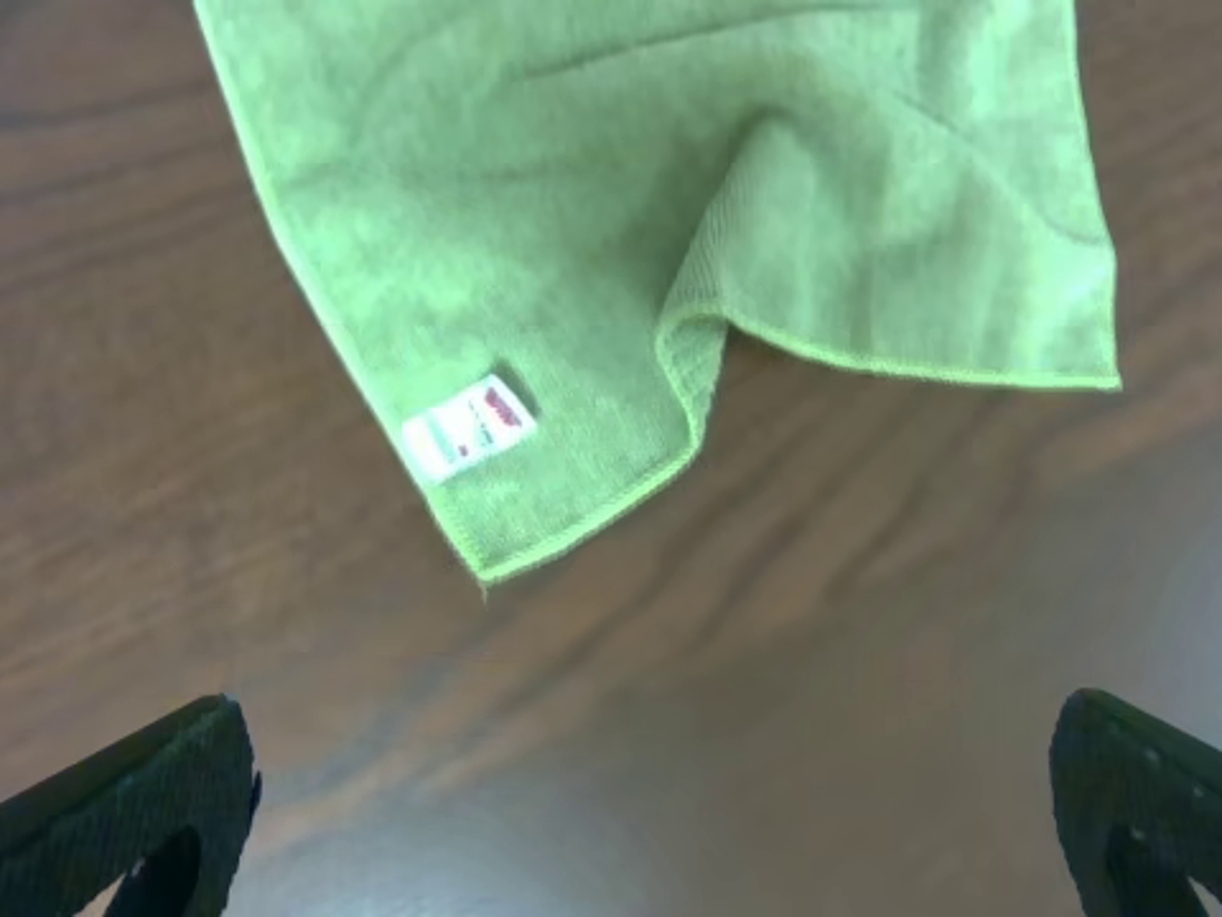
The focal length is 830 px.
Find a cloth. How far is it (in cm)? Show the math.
Pixel: (581, 182)
Edges: (306, 290), (1111, 290)
Apparent size = 1111 - 306 = 805 px
Real size ≈ 27.0 cm
Distance from the camera = focal length · real size / apparent size = 830 · 27.0 / 805 = 27.8 cm
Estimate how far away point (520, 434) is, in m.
0.259
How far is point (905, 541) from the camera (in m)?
0.270
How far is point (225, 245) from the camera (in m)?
0.259
